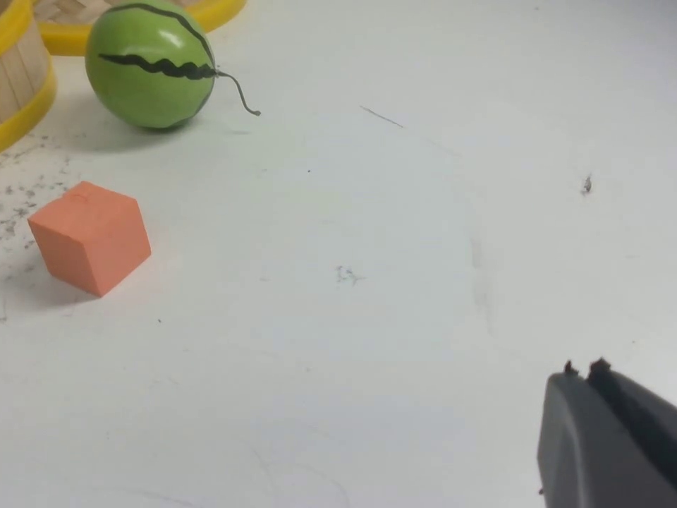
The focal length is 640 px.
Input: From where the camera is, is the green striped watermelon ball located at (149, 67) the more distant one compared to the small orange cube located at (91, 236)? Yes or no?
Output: yes
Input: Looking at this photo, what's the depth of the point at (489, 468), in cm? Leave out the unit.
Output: 24
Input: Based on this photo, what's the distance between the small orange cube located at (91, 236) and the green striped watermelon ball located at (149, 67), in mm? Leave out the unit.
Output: 126
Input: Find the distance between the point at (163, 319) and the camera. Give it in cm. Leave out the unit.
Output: 29
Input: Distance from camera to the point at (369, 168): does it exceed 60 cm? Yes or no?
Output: no
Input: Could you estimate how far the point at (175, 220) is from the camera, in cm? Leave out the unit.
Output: 35
